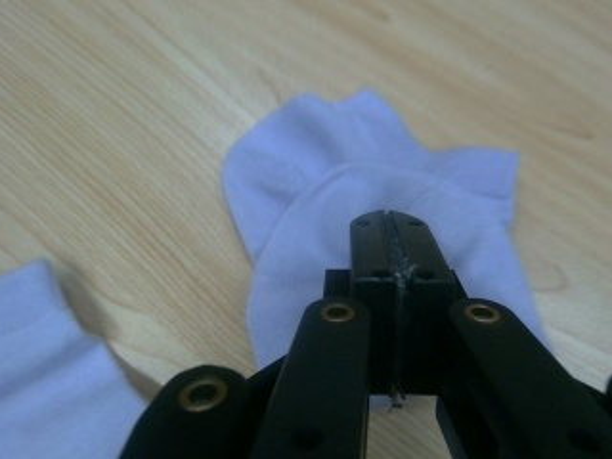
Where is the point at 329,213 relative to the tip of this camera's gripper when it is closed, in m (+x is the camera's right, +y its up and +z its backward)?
(-0.011, 0.012, -0.019)

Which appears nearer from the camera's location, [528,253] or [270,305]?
[270,305]

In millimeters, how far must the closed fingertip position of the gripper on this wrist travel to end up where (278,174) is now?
53

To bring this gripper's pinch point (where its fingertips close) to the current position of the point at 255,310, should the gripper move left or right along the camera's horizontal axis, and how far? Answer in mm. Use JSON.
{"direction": "left", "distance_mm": 33}

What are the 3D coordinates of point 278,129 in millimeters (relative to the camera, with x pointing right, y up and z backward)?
(-10, 37, -154)

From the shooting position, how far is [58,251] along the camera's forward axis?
0.469ft

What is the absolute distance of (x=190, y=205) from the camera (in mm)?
148

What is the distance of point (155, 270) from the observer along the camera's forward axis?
0.14 metres

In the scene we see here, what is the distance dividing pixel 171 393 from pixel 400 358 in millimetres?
40

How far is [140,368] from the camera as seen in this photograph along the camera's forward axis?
13.0 centimetres

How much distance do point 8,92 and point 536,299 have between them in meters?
0.20

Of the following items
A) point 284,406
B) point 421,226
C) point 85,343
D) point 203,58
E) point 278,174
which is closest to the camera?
point 284,406

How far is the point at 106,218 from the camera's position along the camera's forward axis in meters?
0.15

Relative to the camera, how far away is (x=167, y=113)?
161 mm

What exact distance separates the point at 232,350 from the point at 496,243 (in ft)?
0.28

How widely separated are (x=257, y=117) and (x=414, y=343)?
0.11m

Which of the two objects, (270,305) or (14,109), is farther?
(14,109)

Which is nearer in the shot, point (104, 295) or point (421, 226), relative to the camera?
point (421, 226)

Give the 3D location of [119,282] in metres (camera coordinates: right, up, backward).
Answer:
(-0.059, -0.017, -0.139)

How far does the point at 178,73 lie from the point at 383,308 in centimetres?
13.5

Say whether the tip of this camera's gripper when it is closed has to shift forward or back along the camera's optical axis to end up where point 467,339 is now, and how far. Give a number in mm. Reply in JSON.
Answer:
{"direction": "back", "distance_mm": 50}

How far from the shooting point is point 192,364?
13.0 cm

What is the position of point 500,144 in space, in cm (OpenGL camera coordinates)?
(7.6, 3.3, -15.6)

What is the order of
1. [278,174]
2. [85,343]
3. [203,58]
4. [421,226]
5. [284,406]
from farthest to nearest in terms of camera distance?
1. [203,58]
2. [278,174]
3. [85,343]
4. [421,226]
5. [284,406]

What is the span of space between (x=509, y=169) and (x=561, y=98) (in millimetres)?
48

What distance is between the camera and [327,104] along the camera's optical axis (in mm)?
156

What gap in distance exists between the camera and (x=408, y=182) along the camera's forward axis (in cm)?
13.6
